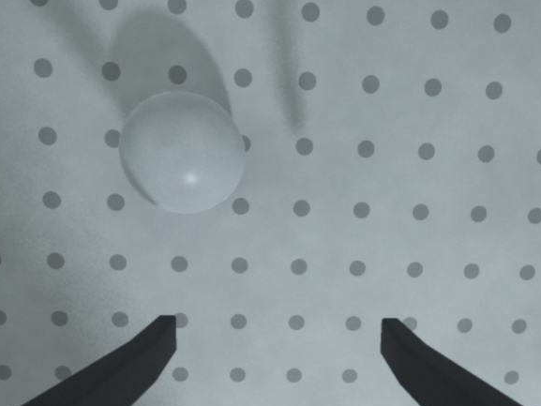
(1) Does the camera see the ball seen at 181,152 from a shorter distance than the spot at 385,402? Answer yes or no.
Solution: yes
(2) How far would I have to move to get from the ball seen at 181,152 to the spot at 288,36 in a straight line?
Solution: Approximately 98mm.
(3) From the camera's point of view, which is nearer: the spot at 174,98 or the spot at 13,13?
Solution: The spot at 174,98, it seems.
